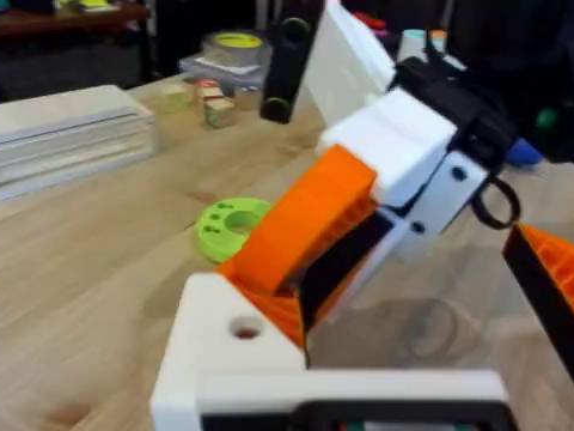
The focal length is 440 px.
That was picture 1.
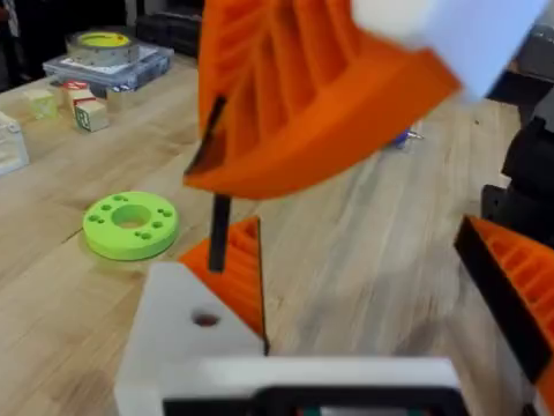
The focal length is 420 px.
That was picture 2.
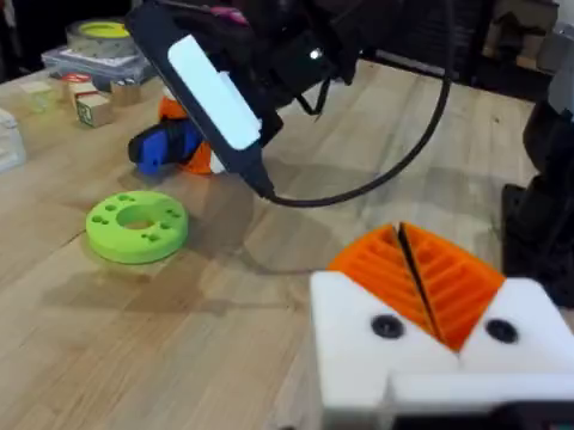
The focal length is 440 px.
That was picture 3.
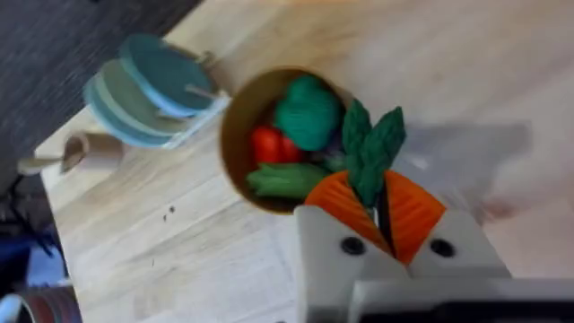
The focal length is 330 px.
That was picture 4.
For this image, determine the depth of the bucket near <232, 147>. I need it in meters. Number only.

0.339

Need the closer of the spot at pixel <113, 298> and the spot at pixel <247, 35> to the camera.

spot at pixel <247, 35>

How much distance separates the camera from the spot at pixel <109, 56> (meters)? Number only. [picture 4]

1.869

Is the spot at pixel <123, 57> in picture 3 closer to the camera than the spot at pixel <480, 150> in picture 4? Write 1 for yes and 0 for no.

0

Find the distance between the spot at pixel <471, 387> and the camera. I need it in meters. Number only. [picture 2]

0.327

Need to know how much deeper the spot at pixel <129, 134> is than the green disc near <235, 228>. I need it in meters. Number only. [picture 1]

0.085

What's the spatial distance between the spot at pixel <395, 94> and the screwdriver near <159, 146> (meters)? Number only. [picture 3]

0.492

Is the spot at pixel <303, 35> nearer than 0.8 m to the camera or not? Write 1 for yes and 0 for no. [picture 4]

1

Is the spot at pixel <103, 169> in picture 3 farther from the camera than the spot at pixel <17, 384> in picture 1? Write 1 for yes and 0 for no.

1

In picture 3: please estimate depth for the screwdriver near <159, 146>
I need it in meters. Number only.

0.466

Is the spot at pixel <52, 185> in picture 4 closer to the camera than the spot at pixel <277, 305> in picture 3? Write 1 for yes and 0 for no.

0

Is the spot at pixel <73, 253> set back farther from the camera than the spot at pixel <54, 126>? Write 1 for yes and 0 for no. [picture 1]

0

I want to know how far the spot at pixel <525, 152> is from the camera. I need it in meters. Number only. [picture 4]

0.307

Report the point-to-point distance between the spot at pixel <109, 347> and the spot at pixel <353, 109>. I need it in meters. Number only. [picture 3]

0.538

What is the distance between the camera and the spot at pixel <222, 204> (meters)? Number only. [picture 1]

0.445

